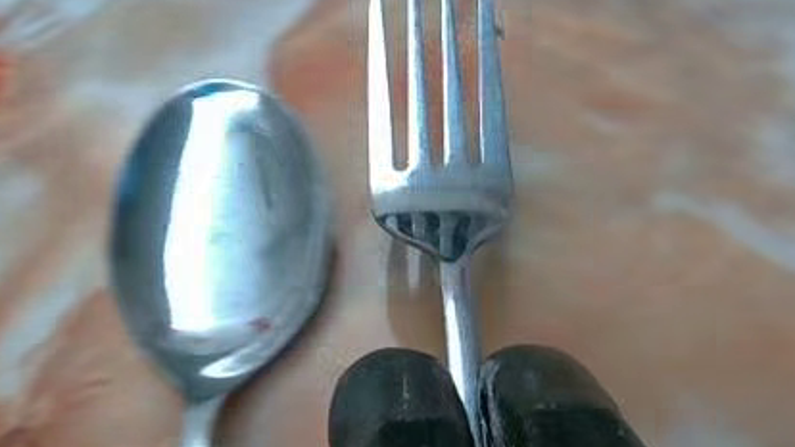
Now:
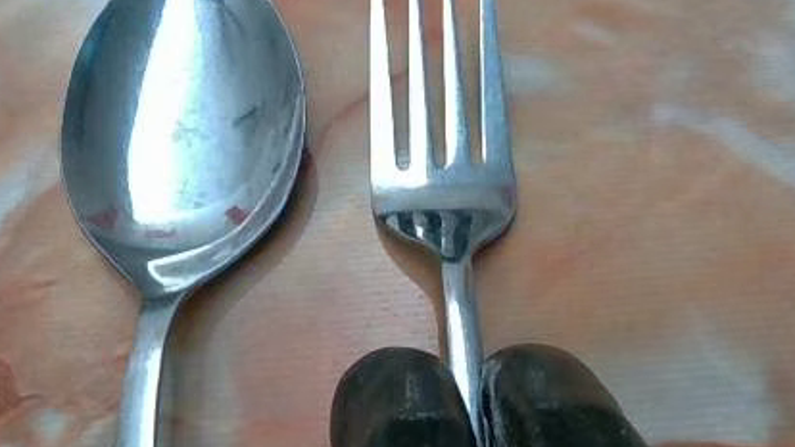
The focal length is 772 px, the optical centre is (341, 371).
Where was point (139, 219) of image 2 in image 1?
[180, 327]
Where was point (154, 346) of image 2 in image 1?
[196, 439]
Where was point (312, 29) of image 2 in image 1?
[333, 128]
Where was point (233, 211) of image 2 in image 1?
[264, 318]
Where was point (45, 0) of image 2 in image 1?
[89, 106]
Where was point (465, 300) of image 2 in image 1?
moved
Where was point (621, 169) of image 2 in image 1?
[625, 258]
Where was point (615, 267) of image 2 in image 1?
[620, 356]
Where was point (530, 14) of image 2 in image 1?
[537, 105]
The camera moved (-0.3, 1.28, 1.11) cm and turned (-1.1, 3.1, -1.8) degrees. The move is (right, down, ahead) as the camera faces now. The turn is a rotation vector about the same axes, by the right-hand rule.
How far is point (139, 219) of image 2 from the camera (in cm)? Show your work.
Same point in image 1: (180, 327)
Lens distortion: small
With the camera's turn undone = (180, 327) rotated by (1.1, -3.1, 1.8) degrees = (137, 306)
Shift in y = 306 - 219 = 87 px
Pixels from centre = 306 - 371 = -65 px
Depth = (focal length * move down - pixels from centre * move ahead) / shift = (772 * 1.28 - (-65) * 1.11) / 87 = (988.16 - (-72.15)) / 87 = 1060.31 / 87 = 12.2 cm
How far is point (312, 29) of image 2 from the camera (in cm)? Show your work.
Same point in image 1: (333, 128)
Lens distortion: small
With the camera's turn undone = (333, 128) rotated by (1.1, -3.1, 1.8) degrees = (299, 110)
Shift in y = 110 - 29 = 81 px
Pixels from centre = 110 - 371 = -261 px
Depth = (focal length * move down - pixels from centre * move ahead) / shift = (772 * 1.28 - (-261) * 1.11) / 81 = (988.16 - (-289.71)) / 81 = 1277.87 / 81 = 15.8 cm
